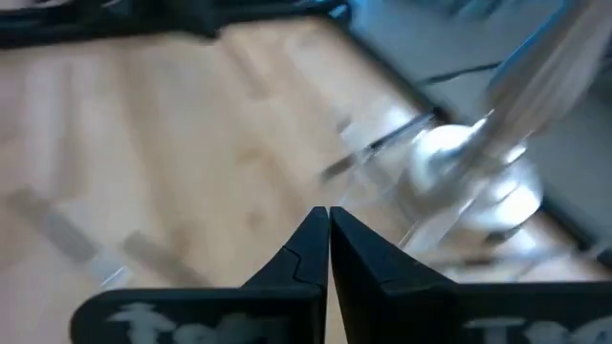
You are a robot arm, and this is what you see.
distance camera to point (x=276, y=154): 339 millimetres.
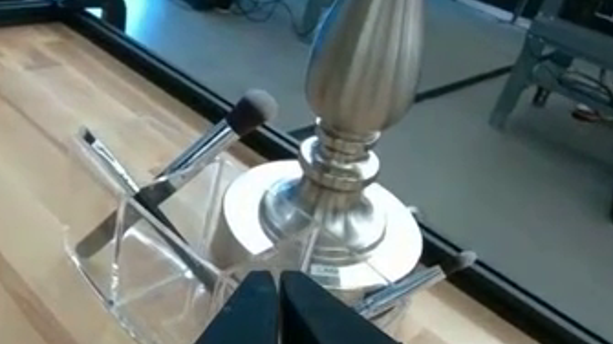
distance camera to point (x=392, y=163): 2391 millimetres.
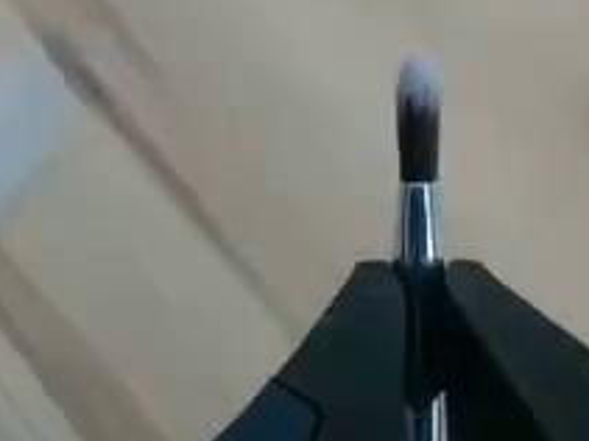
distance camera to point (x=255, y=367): 197 millimetres.
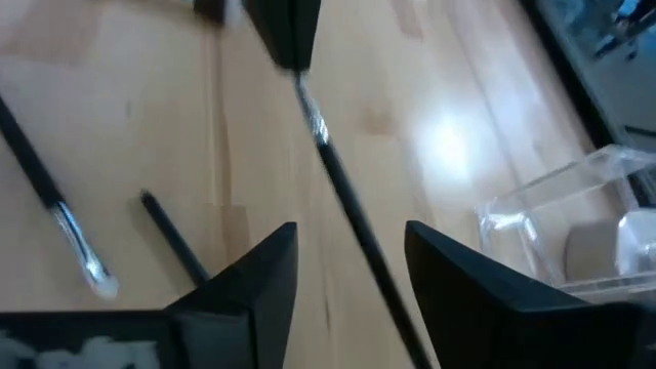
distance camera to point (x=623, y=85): 2788 millimetres.
